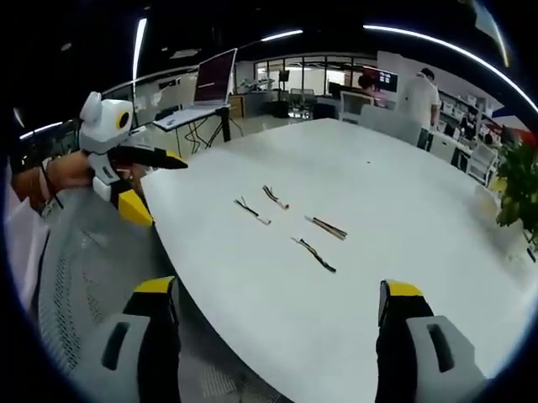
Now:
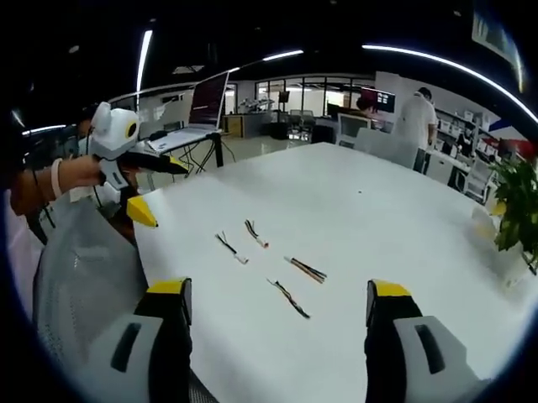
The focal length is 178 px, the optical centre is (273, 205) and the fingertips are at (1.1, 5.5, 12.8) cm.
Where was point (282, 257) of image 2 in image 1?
[302, 217]
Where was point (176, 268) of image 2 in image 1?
[197, 235]
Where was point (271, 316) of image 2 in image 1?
[299, 272]
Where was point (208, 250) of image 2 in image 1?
[229, 215]
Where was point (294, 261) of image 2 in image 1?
[315, 220]
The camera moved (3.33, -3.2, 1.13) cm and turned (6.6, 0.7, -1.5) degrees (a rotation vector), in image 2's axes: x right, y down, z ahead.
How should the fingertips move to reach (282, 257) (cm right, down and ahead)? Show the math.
In image 1: (302, 217)
Lens distortion: small
With the camera's turn undone = (302, 217) rotated by (-6.6, -0.7, 1.5) degrees = (300, 239)
Parallax in x = 300 - 282 = 18 px
Pixels from centre = 300 - 273 = 27 px
Depth = (focal length · move right - pixels from centre · move ahead) / parallax = (178 · 3.33 - 27 · 1.13) / 18 = (592.74 - 30.51) / 18 = 562.23 / 18 = 31.2 cm
Right of the camera ≈ 1.5 cm
Down from the camera ≈ 9.4 cm
From the fingertips = (right, down, depth) - fingertips = (1.5, 9.4, 31.2) - (1.1, 5.5, 12.8) = (0.4, 3.9, 18.4) cm
If I closed now, would that point be between the fingertips? no
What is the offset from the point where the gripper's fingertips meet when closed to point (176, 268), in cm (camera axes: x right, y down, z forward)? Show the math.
In image 1: (197, 235)
Lens distortion: too large to triangulate
Estimated depth ≈ 26.8 cm
Right of the camera ≈ -17.1 cm
Down from the camera ≈ 11.1 cm
From the fingertips = (right, down, depth) - fingertips = (-17.1, 11.1, 26.8) - (1.1, 5.5, 12.8) = (-18.2, 5.6, 14.0) cm
If I closed now, would that point be between the fingertips? no
